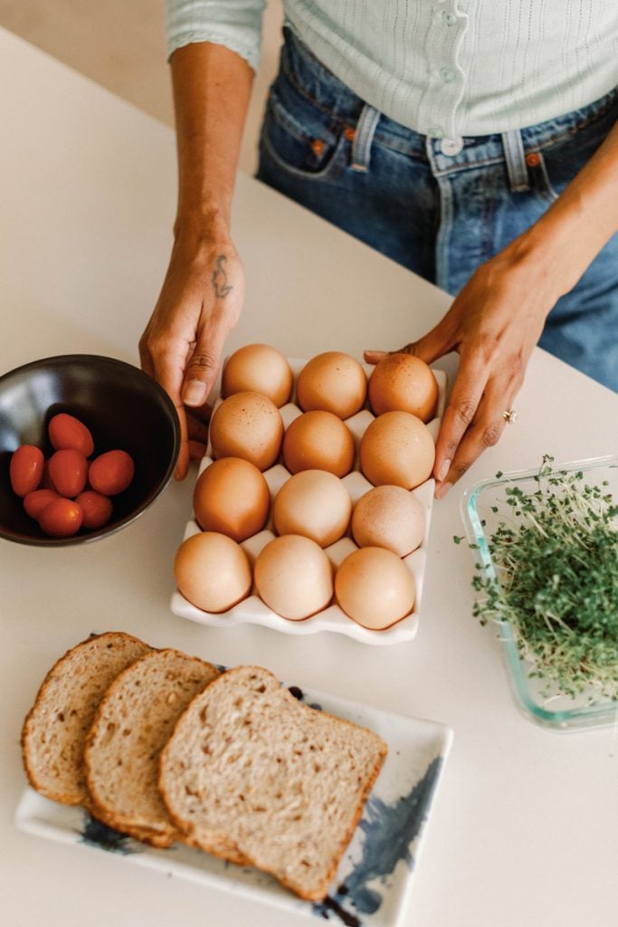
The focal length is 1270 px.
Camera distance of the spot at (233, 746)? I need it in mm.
701

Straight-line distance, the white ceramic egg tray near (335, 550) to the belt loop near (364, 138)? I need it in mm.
348

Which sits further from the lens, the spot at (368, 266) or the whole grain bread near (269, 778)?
spot at (368, 266)

